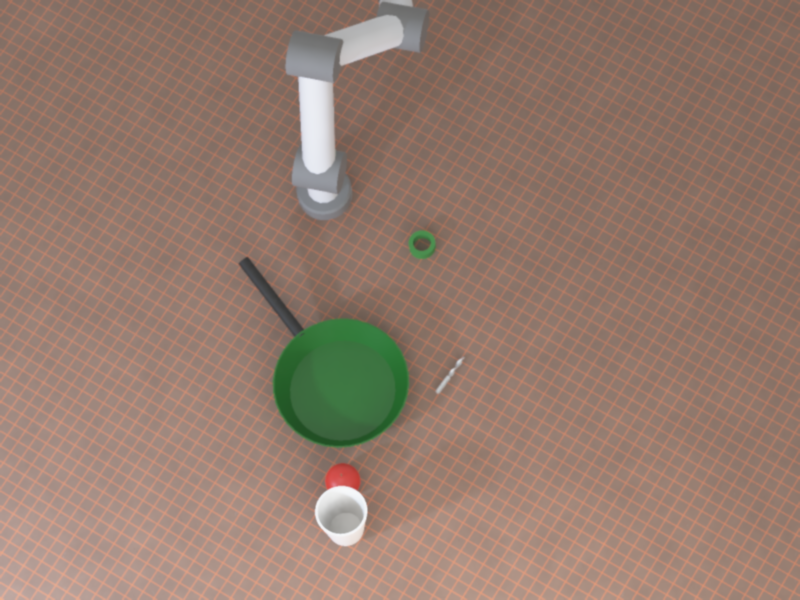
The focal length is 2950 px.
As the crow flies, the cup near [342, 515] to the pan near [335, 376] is 0.26 meters.
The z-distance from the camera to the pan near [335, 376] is 5.20 meters.
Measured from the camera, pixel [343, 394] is 5.19 meters away.
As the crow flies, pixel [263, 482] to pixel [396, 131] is 0.70 meters.
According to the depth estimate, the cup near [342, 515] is 5.11 meters from the camera.
